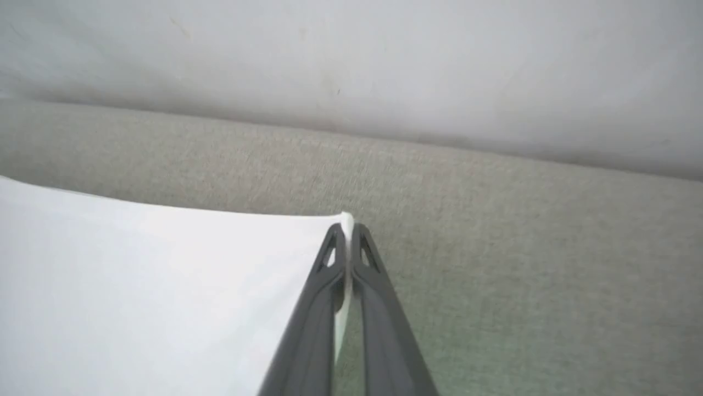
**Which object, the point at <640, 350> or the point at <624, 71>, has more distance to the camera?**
the point at <624, 71>

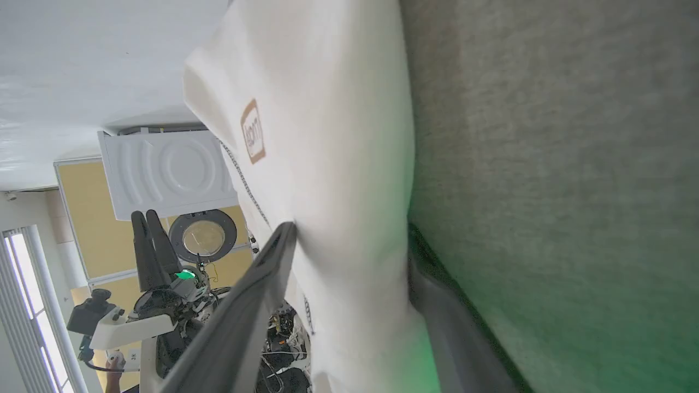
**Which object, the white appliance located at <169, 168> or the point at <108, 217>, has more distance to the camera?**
the point at <108, 217>

